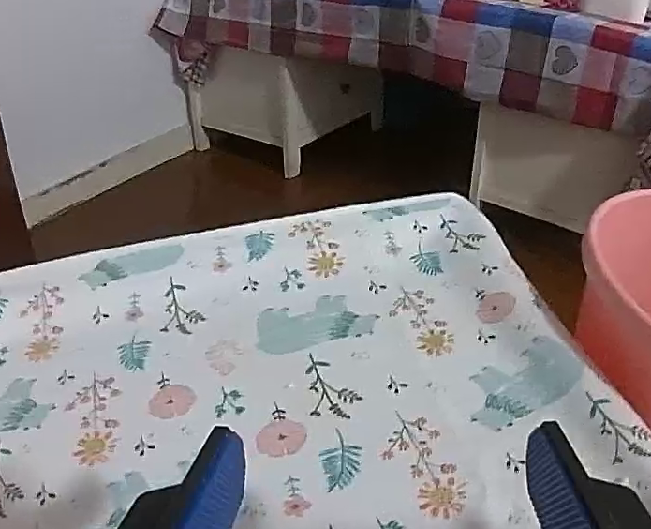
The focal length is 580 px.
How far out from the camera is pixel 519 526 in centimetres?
20.5

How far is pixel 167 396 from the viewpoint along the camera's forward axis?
271 mm

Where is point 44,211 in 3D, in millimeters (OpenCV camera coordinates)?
(-745, -144, 1396)

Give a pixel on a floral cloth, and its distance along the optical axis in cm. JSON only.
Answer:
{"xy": [227, 367], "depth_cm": 28.6}

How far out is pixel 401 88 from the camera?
1.749 meters

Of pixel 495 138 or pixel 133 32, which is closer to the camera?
pixel 495 138

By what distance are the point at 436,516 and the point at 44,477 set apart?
173mm

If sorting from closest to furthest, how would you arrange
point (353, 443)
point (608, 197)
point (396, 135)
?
point (353, 443), point (608, 197), point (396, 135)

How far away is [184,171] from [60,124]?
395mm

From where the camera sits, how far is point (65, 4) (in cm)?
121.2

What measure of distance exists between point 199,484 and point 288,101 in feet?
4.635

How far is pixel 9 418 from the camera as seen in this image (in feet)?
0.833

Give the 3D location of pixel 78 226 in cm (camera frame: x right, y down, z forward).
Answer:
(-63.6, -10.1, 138.6)

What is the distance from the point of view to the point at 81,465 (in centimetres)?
23.4

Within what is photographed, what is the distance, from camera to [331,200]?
144.2 centimetres

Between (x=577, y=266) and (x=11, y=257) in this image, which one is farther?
(x=577, y=266)

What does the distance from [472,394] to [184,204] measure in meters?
1.279

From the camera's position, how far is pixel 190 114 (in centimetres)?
167.2

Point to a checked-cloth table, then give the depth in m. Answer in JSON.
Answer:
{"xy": [442, 29], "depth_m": 1.053}
